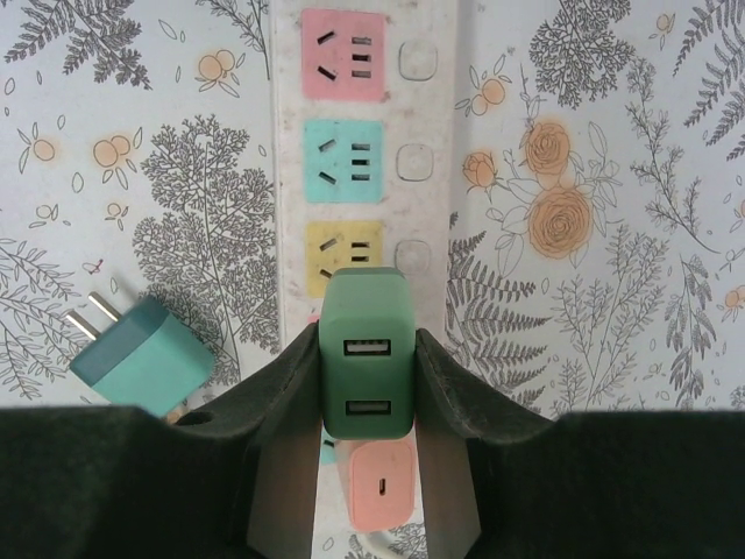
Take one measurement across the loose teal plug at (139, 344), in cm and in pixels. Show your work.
Physical size ≈ 4.4 cm
Endpoints: (98, 392), (167, 312)
Size in pixels = sqrt((167 - 98)^2 + (392 - 312)^2) = 106 px
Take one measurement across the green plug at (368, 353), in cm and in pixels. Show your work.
Physical size ≈ 2.5 cm
Endpoints: (320, 353), (414, 353)
Size in pixels = 414 - 320 = 94 px
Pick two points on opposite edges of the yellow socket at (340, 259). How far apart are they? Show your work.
Physical size ≈ 3.4 cm
Endpoints: (305, 259), (382, 259)
Size in pixels = 382 - 305 = 77 px
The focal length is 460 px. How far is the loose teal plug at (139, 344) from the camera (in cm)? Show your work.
Depth = focal length * physical size / size in pixels = 460 * 4.4 / 106 = 19.1 cm
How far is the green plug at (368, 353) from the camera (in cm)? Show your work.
Depth = focal length * physical size / size in pixels = 460 * 2.5 / 94 = 12.2 cm
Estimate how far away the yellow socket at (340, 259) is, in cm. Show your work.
Depth = focal length * physical size / size in pixels = 460 * 3.4 / 77 = 20.3 cm
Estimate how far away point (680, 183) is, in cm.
26.5
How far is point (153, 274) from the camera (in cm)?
21.6
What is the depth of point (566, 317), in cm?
26.9
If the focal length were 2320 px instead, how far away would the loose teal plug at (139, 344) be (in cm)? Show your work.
Depth = focal length * physical size / size in pixels = 2320 * 4.4 / 106 = 96.3 cm
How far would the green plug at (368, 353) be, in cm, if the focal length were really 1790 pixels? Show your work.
Depth = focal length * physical size / size in pixels = 1790 * 2.5 / 94 = 47.6 cm
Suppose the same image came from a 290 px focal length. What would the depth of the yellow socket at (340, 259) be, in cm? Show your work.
Depth = focal length * physical size / size in pixels = 290 * 3.4 / 77 = 12.8 cm
